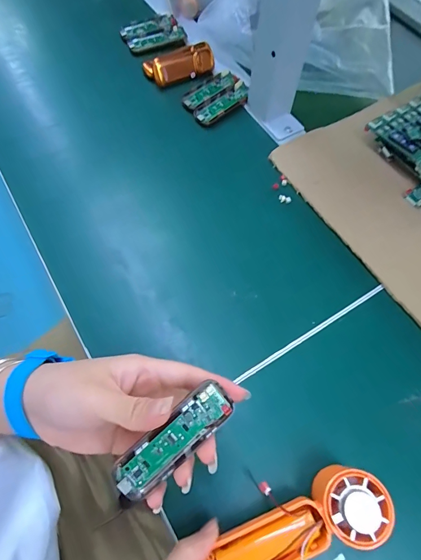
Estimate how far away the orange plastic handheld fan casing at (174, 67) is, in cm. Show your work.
Edges: (146, 76), (213, 53)
Real span ≈ 9.3 cm
Apparent span = √((213 - 146)² + (76 - 53)²) = 71 px
Focal length ≈ 340 px
Depth = focal length × real span / apparent span = 340 × 9.3 / 71 = 44.5 cm
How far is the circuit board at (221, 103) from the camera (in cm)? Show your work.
Edges: (196, 121), (247, 89)
Real span ≈ 7.6 cm
Apparent span = √((247 - 196)² + (121 - 89)²) = 60 px
Depth = focal length × real span / apparent span = 340 × 7.6 / 60 = 43.1 cm
